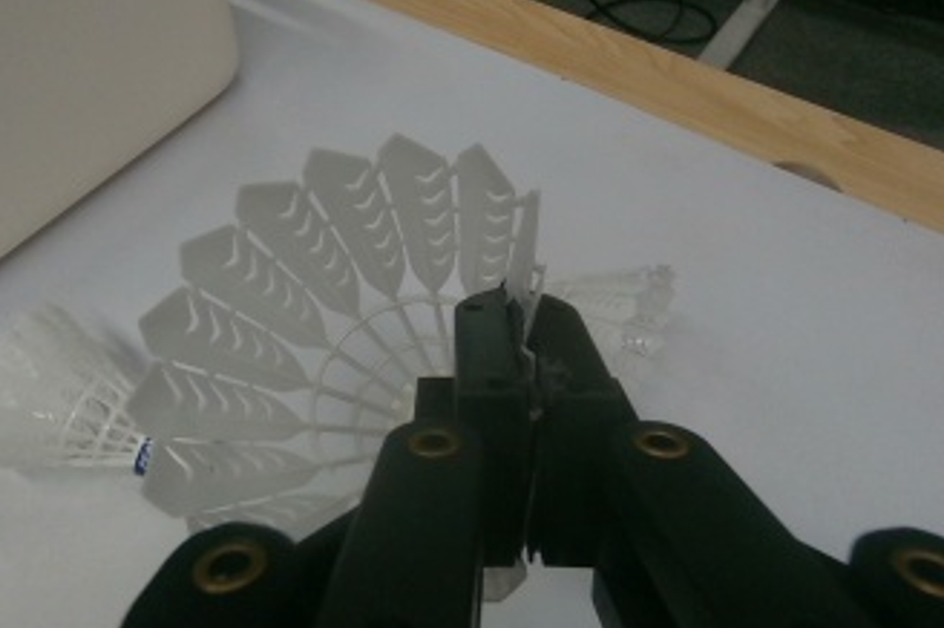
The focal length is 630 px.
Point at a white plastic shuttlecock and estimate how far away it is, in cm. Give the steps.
Position in the image: (38, 416)
Endpoints: (43, 309), (43, 465)
Apparent size = 465 - 309 = 156 px
True size ≈ 5.4 cm
Depth = focal length · true size / apparent size = 630 · 5.4 / 156 = 21.8 cm
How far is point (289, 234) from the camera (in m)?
0.164
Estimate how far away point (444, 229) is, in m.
0.168
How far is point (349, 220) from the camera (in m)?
0.166
